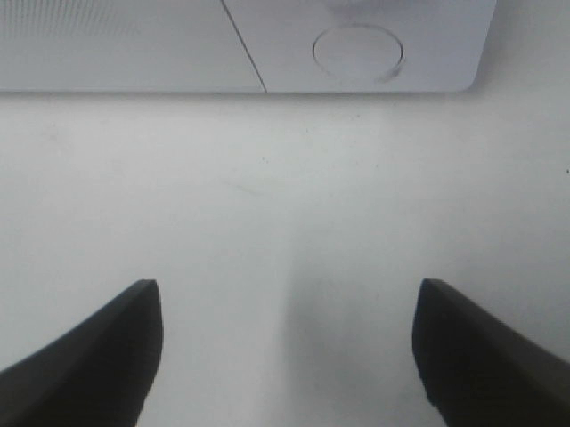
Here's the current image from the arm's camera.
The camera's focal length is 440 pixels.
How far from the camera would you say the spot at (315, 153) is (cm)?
Somewhere near 22.0 cm.
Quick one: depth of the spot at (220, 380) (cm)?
18.9 cm.
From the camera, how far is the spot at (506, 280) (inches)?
Approximately 7.0 in.
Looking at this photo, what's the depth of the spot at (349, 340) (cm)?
About 18.3 cm from the camera.
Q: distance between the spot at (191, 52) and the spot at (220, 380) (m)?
roughly 0.139 m
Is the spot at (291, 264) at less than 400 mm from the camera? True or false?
true
